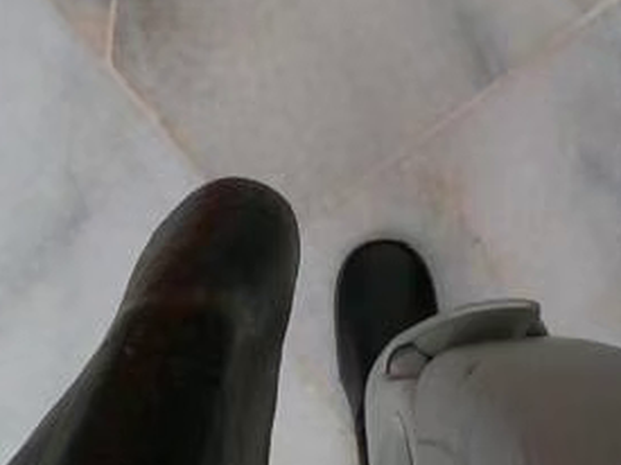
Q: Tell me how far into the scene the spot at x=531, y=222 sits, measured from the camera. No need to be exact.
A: That's 64 cm.
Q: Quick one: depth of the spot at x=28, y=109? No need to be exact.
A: Roughly 66 cm.
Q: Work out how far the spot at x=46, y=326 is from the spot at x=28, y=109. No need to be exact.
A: Straight line: 15 cm.
